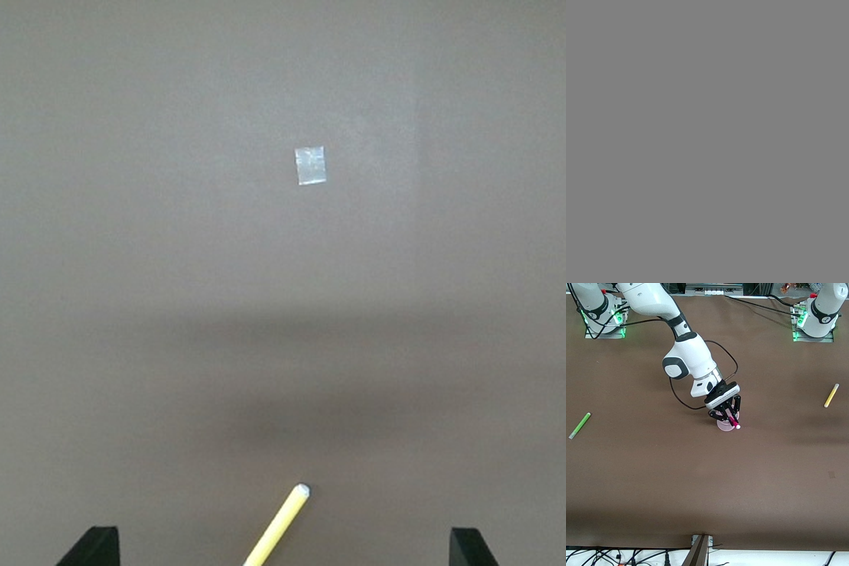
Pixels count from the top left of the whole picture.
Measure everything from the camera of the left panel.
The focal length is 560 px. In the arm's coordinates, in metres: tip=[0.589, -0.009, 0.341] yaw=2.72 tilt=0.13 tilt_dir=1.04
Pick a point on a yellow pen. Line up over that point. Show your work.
Yellow pen: pixel (270, 539)
Going straight down, the gripper lands at: (314, 313)
Gap right in the image ≈ -0.048 m
Gap up in the image ≈ -0.219 m
Image right, in the arm's axes = (cos(yaw), sin(yaw)) = (cos(2.72), sin(2.72)) = (-0.912, 0.409)
Image up, in the arm's axes = (-sin(yaw), cos(yaw)) = (-0.409, -0.912)
Move = gap right × image right + gap up × image up = -0.048 × (-0.912, 0.409) + (-0.219) × (-0.409, -0.912) = (0.133, 0.180) m
Target = tip + move = (0.589, -0.009) + (0.133, 0.180) = (0.722, 0.171) m
Length of the move = √(0.133² + 0.180²) = 0.224 m
Lined up before the move (within 0.02 m)? 0.224 ≥ 0.02, so no
